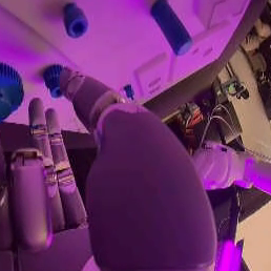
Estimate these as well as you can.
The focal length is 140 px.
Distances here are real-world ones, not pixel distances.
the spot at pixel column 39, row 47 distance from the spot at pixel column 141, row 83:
18 centimetres
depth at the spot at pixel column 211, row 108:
72 centimetres
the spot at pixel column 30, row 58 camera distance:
9 centimetres
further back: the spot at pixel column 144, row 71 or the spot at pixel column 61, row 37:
the spot at pixel column 144, row 71
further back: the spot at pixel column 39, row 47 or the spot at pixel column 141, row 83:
the spot at pixel column 141, row 83
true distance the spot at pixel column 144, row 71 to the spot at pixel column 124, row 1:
12 centimetres
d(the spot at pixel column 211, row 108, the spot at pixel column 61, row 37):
78 centimetres
